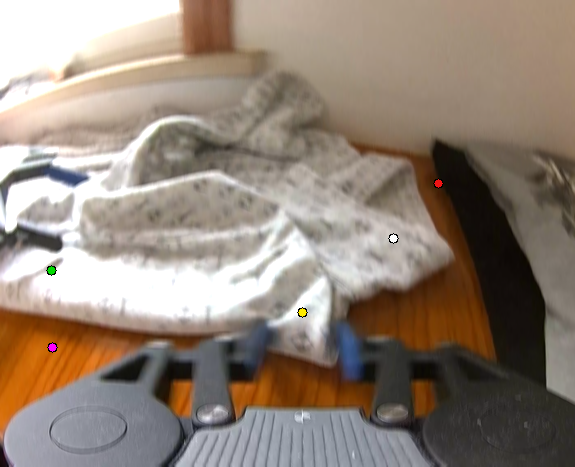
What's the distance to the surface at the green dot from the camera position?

approx. 0.173m

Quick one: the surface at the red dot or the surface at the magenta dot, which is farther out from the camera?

the surface at the red dot

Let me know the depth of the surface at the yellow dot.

approx. 0.127m

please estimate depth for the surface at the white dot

approx. 0.186m

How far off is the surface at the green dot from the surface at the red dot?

approx. 0.354m

